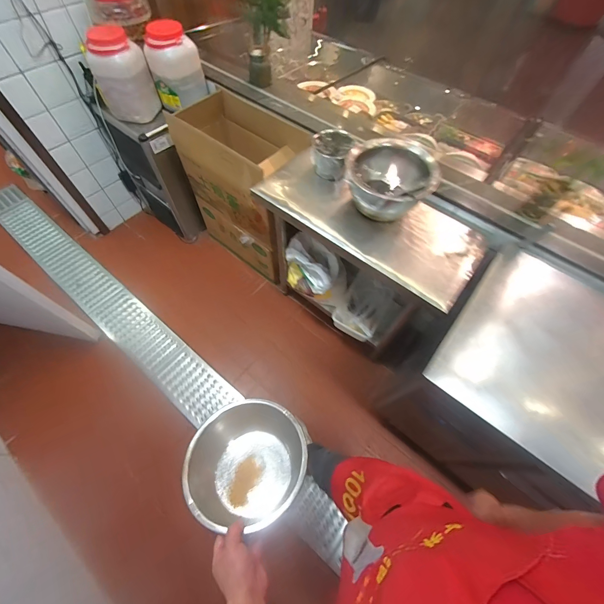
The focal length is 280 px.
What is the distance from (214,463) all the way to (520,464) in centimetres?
82.0

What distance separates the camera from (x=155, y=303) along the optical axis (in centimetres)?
163.1

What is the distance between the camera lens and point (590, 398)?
0.785 m

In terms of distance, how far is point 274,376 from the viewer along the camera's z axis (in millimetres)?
1514

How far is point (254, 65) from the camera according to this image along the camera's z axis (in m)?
1.316

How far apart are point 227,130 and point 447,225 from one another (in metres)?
1.232

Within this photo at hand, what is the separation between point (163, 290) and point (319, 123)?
1231 millimetres

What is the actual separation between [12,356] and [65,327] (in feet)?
1.352

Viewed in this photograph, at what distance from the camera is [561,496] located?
0.734m

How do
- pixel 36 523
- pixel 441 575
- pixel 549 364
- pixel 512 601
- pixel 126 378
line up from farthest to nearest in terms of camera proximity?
pixel 126 378
pixel 36 523
pixel 549 364
pixel 441 575
pixel 512 601

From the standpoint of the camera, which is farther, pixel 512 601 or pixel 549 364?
pixel 549 364

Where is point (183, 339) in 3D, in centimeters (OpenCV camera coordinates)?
(-64.3, 20.6, 153.8)

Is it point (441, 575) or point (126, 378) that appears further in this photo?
point (126, 378)

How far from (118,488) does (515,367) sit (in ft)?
5.274

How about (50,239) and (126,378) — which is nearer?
(126,378)

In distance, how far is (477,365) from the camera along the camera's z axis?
30.21 inches

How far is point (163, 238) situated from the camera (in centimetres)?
194.2

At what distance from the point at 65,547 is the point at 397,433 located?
1.392 meters

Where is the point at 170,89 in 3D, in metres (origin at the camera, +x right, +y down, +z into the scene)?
(-0.624, -1.011, 1.348)

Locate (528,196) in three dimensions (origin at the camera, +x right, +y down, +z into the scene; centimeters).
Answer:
(75.8, -35.2, 94.6)

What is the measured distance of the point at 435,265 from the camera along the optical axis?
890mm

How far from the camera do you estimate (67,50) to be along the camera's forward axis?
1329 millimetres

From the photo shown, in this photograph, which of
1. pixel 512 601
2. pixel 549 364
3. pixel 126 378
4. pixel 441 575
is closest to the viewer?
pixel 512 601
